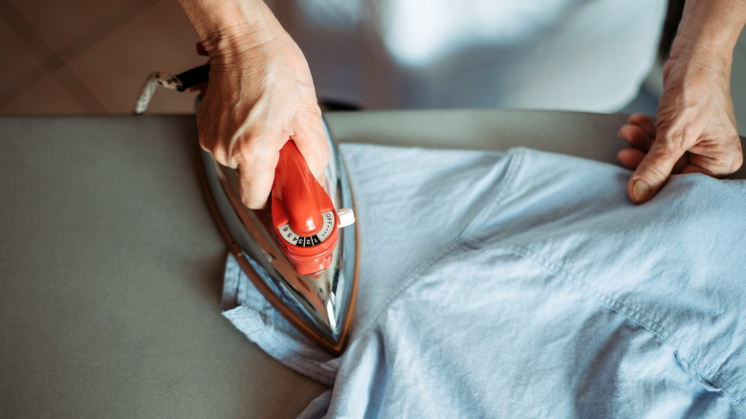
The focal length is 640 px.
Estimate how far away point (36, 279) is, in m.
0.47
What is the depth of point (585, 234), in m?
0.44
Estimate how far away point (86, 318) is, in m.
0.46
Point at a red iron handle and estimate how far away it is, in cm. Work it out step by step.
Pixel: (297, 191)
Opposite edges: (285, 143), (310, 234)
Apparent span = sqrt((310 - 285)^2 + (234 - 143)^2) = 94 px
Real span ≈ 5.8 cm
Depth = focal length * real span / apparent span = 640 * 5.8 / 94 = 39.5 cm
